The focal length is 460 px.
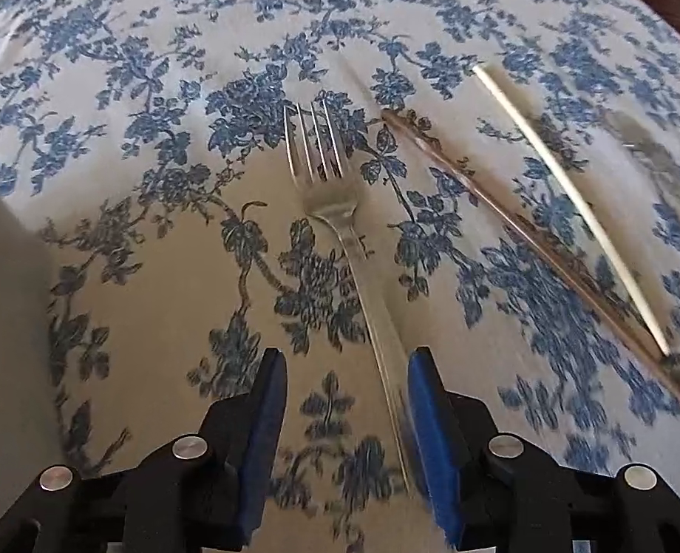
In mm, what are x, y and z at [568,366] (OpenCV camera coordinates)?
(92, 37, 165)

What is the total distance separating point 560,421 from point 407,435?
61 mm

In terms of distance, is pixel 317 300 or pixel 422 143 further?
pixel 422 143

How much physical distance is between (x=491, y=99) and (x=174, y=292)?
0.20 metres

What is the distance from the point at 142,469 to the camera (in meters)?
0.08

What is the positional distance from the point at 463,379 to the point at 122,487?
0.12 metres

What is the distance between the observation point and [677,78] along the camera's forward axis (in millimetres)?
275

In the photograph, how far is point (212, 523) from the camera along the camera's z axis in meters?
0.07

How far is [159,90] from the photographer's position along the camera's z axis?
23.7 cm

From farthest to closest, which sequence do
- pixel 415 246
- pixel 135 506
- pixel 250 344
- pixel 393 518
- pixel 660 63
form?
pixel 660 63
pixel 415 246
pixel 250 344
pixel 393 518
pixel 135 506

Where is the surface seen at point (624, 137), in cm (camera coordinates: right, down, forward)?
(17.6, -8.3, 23.1)

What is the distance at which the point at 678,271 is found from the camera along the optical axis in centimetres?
18.7

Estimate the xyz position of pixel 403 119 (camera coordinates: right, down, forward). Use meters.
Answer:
(0.032, -0.080, 0.220)

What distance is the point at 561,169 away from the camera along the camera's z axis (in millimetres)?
209

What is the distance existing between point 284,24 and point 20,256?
22.1cm

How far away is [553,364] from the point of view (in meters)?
0.17

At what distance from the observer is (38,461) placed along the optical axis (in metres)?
0.12

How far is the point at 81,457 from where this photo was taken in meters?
0.14

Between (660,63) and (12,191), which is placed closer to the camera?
(12,191)

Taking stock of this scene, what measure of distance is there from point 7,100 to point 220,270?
226 millimetres

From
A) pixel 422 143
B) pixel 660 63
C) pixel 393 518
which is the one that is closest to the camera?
pixel 393 518

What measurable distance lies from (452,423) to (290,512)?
0.273 ft

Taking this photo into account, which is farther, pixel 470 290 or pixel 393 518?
pixel 470 290
